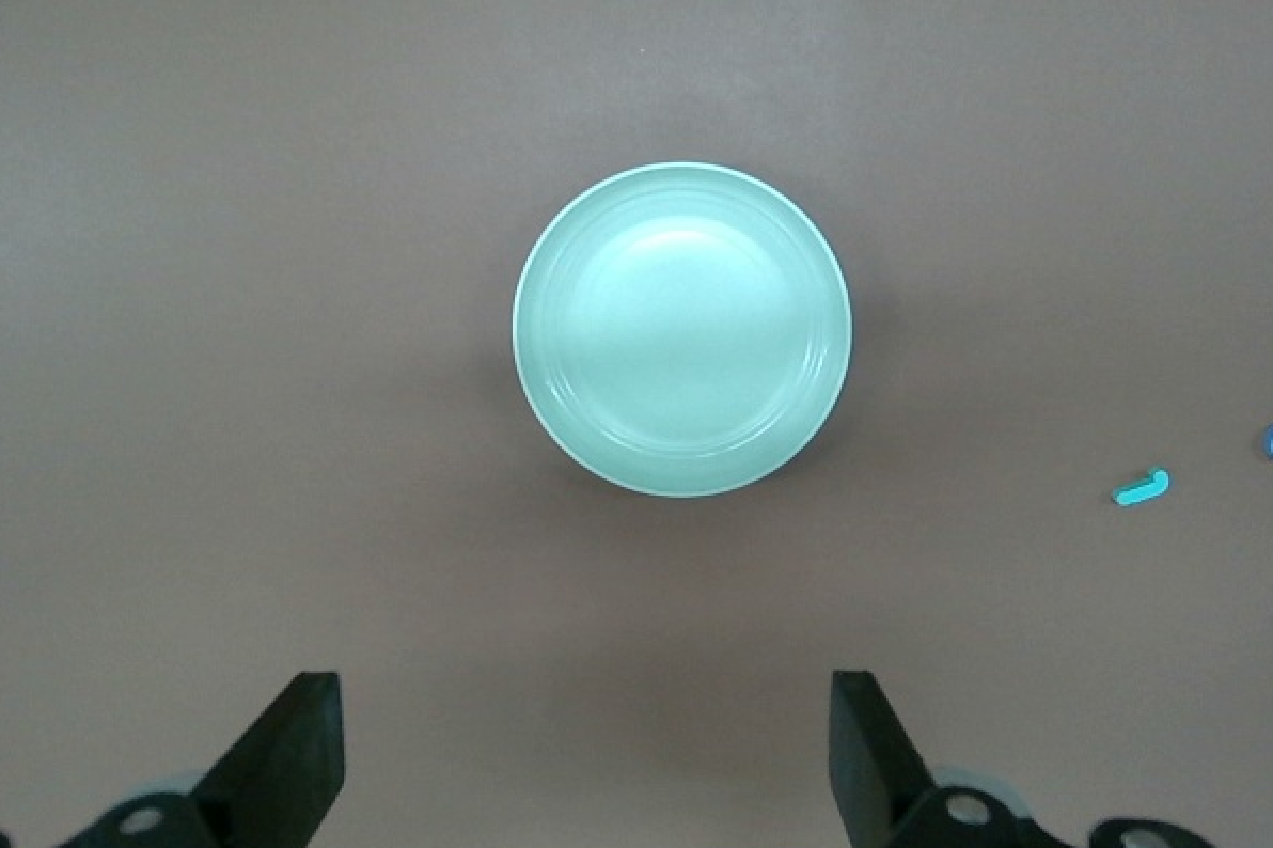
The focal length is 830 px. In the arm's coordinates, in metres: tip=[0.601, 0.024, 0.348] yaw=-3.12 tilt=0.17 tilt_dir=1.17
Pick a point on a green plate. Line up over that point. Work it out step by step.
Green plate: pixel (684, 332)
Going straight down, the gripper lands at: (663, 342)
Offset right in the image ≈ 0.013 m
Offset up in the image ≈ 0.006 m
Image right, in the arm's axes = (cos(yaw), sin(yaw)) = (cos(-3.12), sin(-3.12)) = (-1.000, -0.022)
Image up, in the arm's axes = (-sin(yaw), cos(yaw)) = (0.022, -1.000)
Move = offset right × image right + offset up × image up = 0.013 × (-1.000, -0.022) + 0.006 × (0.022, -1.000) = (-0.013, -0.006) m
Goal = tip + move = (0.601, 0.024) + (-0.013, -0.006) = (0.588, 0.018) m
Distance to move = √((-0.013)² + (-0.006)²) = 0.014 m
Lined up already (within 0.02 m)? 0.014 < 0.02, so yes
